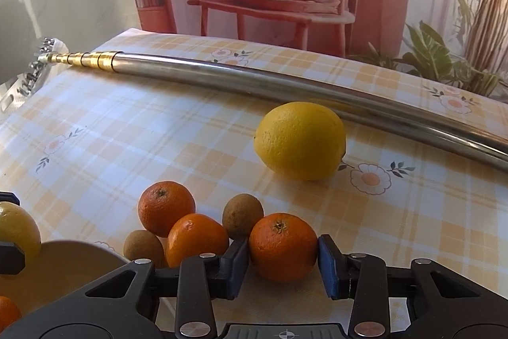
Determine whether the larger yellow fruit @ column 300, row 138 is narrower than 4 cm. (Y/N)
N

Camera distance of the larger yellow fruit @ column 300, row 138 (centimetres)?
In camera coordinates, the larger yellow fruit @ column 300, row 138 has a depth of 18.1 cm.

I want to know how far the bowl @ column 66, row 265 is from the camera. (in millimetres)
The camera is separated from the bowl @ column 66, row 265 by 145 mm.

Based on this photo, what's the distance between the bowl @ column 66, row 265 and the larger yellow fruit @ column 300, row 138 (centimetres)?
The bowl @ column 66, row 265 and the larger yellow fruit @ column 300, row 138 sit about 17.3 cm from each other.

